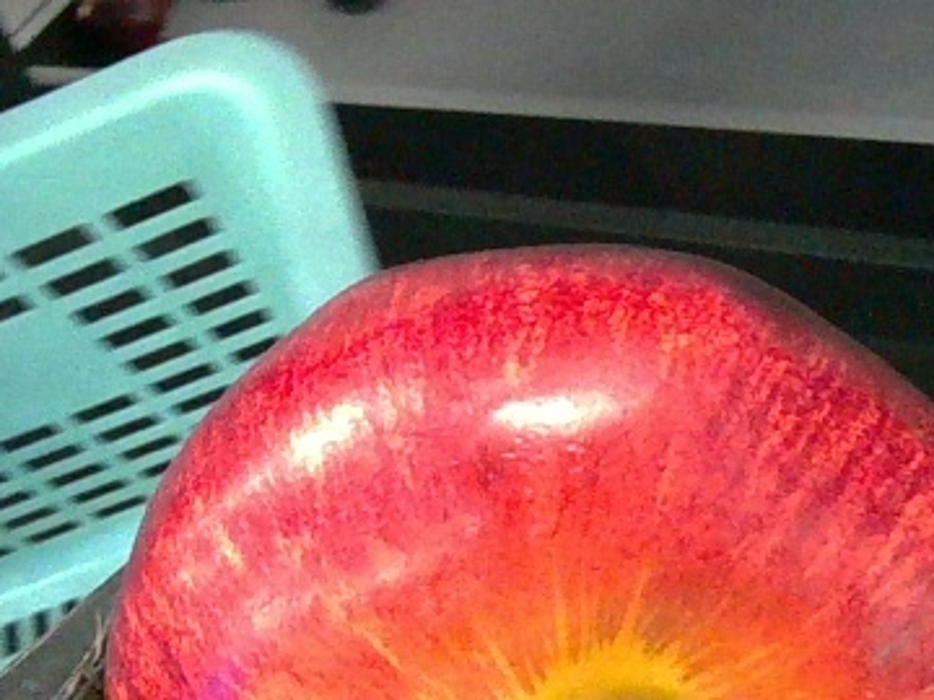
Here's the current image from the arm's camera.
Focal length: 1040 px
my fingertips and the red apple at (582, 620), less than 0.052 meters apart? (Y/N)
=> Y
